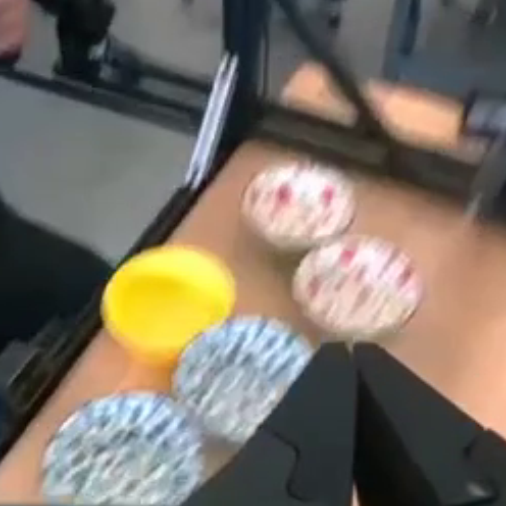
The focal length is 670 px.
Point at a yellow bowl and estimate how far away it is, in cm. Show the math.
Pixel: (168, 298)
Endpoints: (116, 340), (214, 257)
Size in pixels = √((214 − 116)² + (340 − 257)²) = 128 px
Real size ≈ 13.3 cm
Depth = focal length × real size ÷ size in pixels = 670 × 13.3 ÷ 128 = 69.6 cm
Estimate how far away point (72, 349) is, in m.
0.624
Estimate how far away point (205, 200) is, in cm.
80.7
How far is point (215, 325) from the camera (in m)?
0.655
